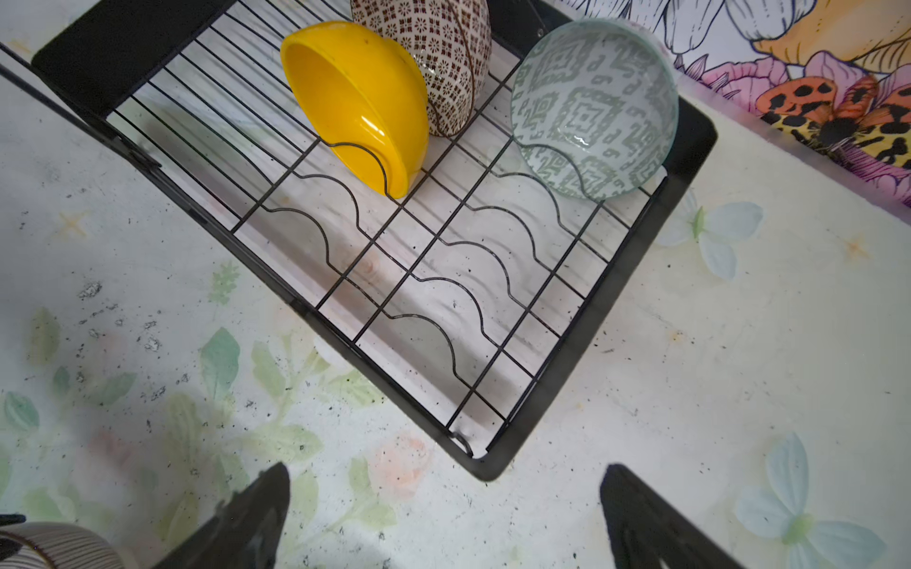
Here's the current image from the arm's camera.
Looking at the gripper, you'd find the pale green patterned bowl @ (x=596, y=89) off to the right in this shot.
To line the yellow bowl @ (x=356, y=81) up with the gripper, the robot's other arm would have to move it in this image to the right.
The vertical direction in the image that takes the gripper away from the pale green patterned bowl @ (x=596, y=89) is down.
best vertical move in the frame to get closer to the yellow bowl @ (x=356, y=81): up
